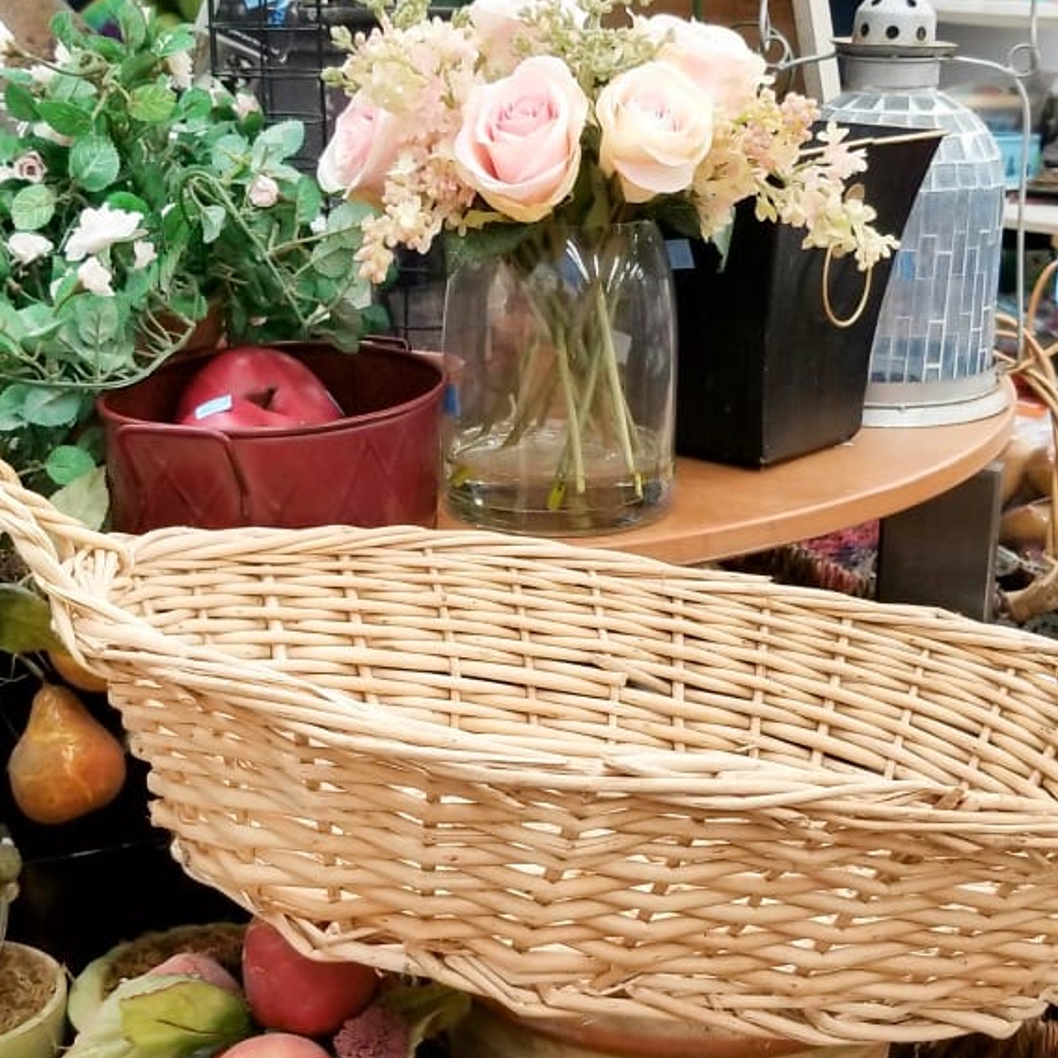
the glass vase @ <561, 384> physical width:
12 cm
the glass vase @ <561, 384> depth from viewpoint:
139 cm
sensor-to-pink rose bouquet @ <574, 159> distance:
127 cm
